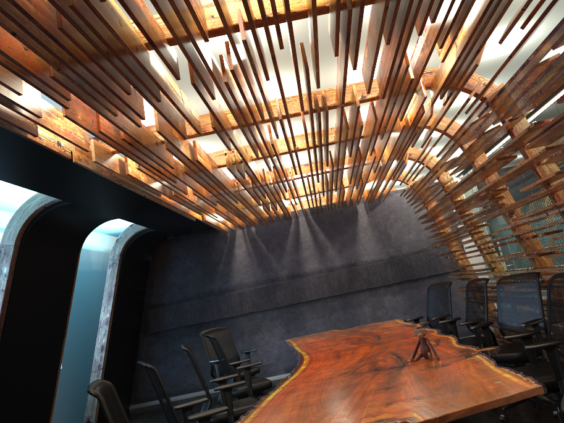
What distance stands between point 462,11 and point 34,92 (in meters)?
2.82

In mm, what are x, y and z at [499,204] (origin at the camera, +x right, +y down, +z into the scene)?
(2379, -75, 5931)

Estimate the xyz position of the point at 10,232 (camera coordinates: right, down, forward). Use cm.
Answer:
(-320, 23, 657)

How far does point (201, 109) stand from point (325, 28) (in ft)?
6.25

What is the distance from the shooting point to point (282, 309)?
11.1 meters

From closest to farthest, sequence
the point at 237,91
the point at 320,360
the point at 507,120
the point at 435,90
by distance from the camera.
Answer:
the point at 237,91 → the point at 507,120 → the point at 435,90 → the point at 320,360

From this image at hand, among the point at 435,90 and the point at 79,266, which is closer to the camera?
the point at 435,90

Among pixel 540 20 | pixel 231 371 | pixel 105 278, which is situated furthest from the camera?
pixel 105 278

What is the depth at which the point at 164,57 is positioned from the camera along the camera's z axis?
10.1 feet

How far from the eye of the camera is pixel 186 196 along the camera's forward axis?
7.11 meters

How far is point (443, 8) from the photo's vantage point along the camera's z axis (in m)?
3.16

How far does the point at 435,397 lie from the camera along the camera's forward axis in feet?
10.0

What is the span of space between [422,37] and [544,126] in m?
1.13

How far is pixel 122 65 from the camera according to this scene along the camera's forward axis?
313 centimetres

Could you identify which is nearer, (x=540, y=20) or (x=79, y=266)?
(x=540, y=20)

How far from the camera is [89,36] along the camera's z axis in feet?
8.74

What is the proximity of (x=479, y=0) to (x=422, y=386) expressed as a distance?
2.42 metres

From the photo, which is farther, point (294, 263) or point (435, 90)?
point (294, 263)

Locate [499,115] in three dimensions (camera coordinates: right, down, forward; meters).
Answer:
(1.86, -0.81, 4.53)

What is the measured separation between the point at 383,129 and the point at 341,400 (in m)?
3.00

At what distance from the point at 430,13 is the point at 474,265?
17.2ft

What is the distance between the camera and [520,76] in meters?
4.00

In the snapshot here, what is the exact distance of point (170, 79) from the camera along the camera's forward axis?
3.74 metres
